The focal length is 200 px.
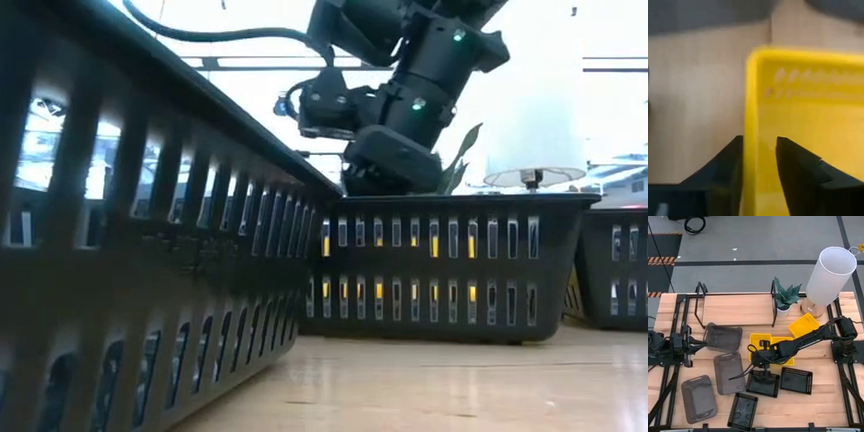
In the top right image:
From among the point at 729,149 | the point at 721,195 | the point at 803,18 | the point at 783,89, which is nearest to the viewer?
the point at 721,195

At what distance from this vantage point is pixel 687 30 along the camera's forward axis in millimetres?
134

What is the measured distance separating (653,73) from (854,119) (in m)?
0.145

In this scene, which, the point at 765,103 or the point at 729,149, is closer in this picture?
the point at 729,149

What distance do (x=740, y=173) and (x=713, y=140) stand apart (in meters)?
0.054

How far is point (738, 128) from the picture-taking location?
133 millimetres

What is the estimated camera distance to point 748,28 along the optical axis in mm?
144

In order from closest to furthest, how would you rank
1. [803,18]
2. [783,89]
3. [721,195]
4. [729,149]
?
[721,195] → [729,149] → [783,89] → [803,18]

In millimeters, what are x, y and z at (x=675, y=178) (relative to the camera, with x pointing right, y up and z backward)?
(-52, -45, -121)

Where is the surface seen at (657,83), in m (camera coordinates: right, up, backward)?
(-0.066, 0.017, -0.126)

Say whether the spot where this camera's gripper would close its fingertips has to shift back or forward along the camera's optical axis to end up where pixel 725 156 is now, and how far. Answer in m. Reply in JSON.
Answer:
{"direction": "back", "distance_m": 0.033}

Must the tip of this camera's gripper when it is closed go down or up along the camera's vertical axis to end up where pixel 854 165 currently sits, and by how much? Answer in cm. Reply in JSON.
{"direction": "down", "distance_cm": 2.2}

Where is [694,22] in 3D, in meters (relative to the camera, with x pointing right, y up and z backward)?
(-0.043, 0.060, -0.133)

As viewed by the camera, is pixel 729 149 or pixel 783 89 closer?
pixel 729 149

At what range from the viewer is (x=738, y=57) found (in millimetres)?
140

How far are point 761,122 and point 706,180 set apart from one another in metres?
0.077

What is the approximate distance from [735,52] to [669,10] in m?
0.055

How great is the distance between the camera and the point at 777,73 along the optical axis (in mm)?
103

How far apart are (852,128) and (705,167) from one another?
0.117 meters

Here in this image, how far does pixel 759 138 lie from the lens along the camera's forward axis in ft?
0.425

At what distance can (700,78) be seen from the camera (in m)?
0.133

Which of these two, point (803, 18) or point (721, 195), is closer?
point (721, 195)

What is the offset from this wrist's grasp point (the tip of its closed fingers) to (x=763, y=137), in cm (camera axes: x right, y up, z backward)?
(0.1, -0.1, -2.1)

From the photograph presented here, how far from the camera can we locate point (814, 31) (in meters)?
0.155

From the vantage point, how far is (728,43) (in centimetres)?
14.0

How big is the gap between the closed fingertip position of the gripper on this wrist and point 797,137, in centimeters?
3.5

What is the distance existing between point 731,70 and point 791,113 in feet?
0.170
